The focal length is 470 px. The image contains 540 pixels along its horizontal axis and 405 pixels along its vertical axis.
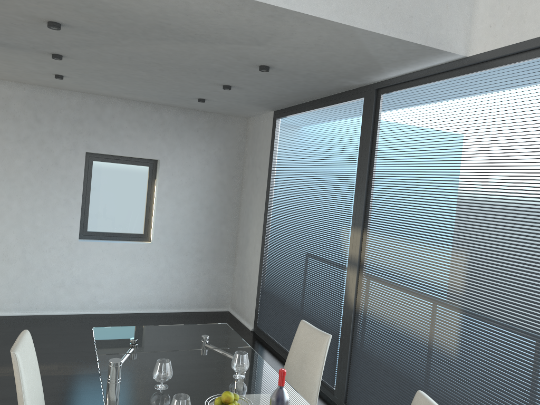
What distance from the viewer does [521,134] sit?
2559 millimetres

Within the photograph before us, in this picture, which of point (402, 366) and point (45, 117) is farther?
point (45, 117)

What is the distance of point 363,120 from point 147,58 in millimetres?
1815

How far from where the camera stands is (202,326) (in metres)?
3.35

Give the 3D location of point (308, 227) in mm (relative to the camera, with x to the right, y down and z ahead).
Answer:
(383, 251, 4685)

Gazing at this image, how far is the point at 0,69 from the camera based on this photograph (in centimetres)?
468

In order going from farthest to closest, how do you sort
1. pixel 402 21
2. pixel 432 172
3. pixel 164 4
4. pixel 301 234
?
pixel 301 234, pixel 432 172, pixel 402 21, pixel 164 4

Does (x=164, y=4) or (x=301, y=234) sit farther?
(x=301, y=234)

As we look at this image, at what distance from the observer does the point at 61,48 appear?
3653 mm

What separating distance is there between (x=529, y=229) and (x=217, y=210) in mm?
4474

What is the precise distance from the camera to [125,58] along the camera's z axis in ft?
12.3

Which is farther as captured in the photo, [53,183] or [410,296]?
[53,183]

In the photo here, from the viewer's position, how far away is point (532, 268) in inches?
95.2

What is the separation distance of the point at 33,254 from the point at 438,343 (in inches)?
183

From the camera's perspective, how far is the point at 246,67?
3686 millimetres

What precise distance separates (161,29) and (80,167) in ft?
10.6

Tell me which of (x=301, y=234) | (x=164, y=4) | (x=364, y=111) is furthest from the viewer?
(x=301, y=234)

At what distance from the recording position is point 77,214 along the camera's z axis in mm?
5703

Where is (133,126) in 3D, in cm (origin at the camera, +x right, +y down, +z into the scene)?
(-172, -96, 589)

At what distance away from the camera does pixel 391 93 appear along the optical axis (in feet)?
11.9

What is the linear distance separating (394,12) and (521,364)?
2034mm

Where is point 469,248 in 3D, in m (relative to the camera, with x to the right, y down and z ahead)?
(1.19, 0.28, 2.81)

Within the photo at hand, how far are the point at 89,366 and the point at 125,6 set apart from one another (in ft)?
10.5
